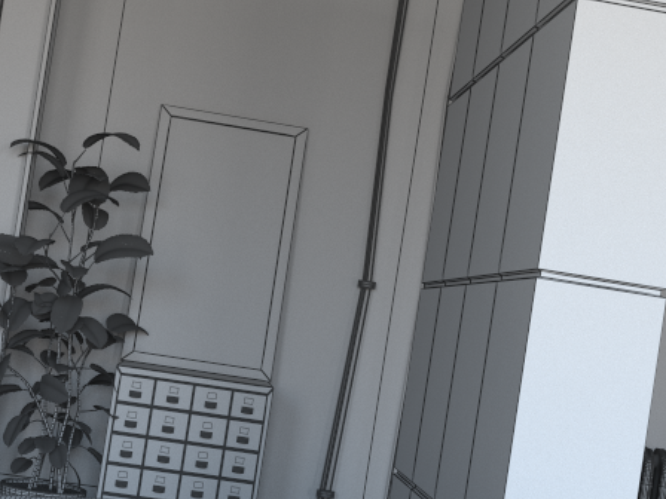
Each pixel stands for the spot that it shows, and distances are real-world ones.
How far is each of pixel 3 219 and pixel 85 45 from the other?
4.07 ft

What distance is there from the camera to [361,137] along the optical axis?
7.41 m

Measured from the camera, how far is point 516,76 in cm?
450

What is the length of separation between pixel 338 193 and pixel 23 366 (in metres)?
1.97

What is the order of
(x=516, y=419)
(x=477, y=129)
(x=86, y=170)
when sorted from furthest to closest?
(x=86, y=170) > (x=477, y=129) > (x=516, y=419)

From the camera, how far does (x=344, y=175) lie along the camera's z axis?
739 cm

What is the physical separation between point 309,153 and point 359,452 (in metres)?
1.69

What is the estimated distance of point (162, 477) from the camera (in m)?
6.56

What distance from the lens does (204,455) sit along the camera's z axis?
6583 millimetres

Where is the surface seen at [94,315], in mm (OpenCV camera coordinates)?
(-1309, 364, 7225)

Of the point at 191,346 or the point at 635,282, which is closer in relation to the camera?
the point at 635,282

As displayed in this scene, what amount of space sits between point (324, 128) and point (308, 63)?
38cm

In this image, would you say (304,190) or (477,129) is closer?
(477,129)

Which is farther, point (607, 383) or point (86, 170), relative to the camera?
point (86, 170)

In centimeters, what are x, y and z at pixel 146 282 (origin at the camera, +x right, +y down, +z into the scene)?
(-101, 18, 715)

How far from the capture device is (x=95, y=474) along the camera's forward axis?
7186 millimetres

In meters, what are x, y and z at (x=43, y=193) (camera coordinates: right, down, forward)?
(-1.58, -0.30, 7.23)

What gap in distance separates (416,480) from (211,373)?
2.23m

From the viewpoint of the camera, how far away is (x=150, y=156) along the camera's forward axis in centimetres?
730

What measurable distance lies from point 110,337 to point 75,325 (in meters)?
0.39

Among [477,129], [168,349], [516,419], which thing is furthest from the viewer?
[168,349]

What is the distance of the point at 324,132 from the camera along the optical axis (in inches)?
291

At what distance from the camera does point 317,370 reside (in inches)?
289
